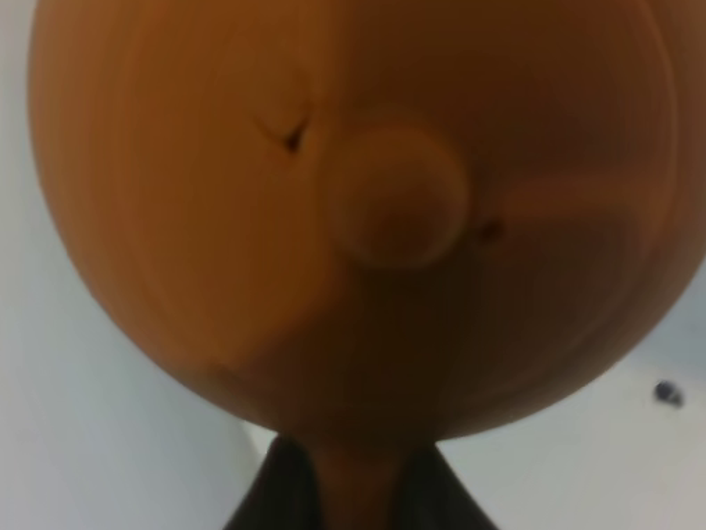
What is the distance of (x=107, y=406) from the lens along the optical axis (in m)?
0.318

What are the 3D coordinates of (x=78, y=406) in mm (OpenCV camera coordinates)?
(-102, 53, 314)

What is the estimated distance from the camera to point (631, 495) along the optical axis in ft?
0.848

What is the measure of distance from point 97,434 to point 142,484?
27 millimetres

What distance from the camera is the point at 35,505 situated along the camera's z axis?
313mm

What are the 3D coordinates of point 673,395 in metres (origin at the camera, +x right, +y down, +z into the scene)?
(0.085, 0.035, 0.230)

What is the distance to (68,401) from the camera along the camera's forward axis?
0.313m

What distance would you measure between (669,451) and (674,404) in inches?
0.71

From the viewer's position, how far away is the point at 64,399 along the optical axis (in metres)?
0.312

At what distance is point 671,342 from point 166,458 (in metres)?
0.195

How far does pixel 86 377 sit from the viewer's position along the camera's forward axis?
315 millimetres

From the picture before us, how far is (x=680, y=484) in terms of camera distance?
245mm

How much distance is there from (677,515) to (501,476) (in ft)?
0.184

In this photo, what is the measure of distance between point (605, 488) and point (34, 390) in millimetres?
199

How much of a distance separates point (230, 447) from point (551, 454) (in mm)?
131

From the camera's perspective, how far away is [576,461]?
0.865 ft

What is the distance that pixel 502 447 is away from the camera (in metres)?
0.280

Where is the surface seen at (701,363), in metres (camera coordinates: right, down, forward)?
(0.088, 0.025, 0.220)
